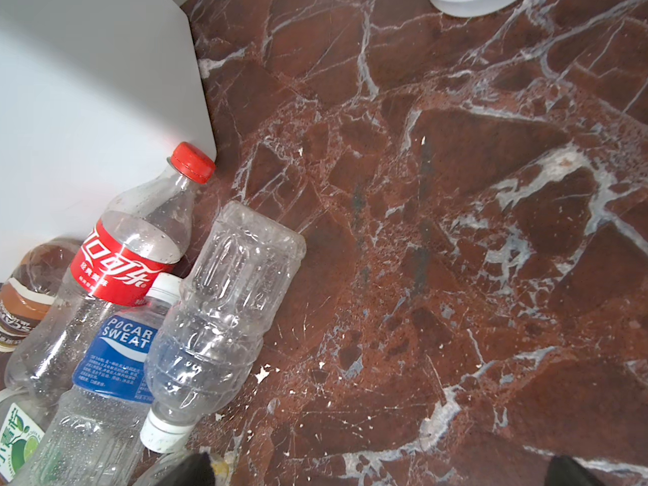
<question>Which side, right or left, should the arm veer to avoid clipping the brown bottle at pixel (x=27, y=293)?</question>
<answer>right</answer>
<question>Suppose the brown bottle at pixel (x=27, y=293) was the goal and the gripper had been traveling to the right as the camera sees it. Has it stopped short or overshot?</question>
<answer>overshot</answer>
